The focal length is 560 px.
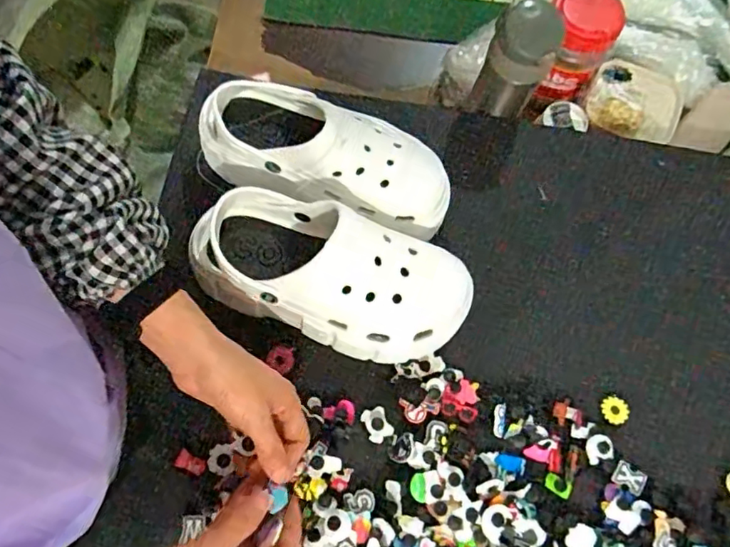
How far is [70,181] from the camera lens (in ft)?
1.14

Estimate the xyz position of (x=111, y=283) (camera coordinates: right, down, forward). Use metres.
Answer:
(-0.164, 0.006, 0.349)

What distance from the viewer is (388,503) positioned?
1.577 ft

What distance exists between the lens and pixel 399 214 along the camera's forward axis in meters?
0.51

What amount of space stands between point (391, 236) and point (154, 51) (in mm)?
604

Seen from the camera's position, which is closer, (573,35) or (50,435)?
(50,435)

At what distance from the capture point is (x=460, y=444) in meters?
0.50

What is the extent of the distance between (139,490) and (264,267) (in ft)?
0.71

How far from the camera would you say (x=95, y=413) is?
33.7 cm

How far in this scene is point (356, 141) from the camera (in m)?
0.49

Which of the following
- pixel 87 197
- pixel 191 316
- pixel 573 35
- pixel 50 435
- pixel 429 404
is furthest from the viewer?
pixel 573 35

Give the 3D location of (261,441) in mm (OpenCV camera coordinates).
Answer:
(-75, 122, 398)

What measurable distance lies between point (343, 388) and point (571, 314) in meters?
0.28

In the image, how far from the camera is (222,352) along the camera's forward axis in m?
0.39

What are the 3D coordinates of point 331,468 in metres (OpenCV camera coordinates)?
(-0.029, 0.167, 0.474)

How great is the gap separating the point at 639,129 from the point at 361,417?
0.48m

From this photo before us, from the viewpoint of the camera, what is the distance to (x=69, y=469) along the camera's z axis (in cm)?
30.3

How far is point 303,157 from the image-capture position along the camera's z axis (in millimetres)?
484

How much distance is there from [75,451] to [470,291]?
0.33m

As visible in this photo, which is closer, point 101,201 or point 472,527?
point 101,201

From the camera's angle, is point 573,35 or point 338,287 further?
point 573,35

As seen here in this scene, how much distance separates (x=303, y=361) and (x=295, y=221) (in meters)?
0.13

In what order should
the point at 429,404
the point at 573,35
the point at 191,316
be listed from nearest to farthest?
the point at 191,316
the point at 429,404
the point at 573,35
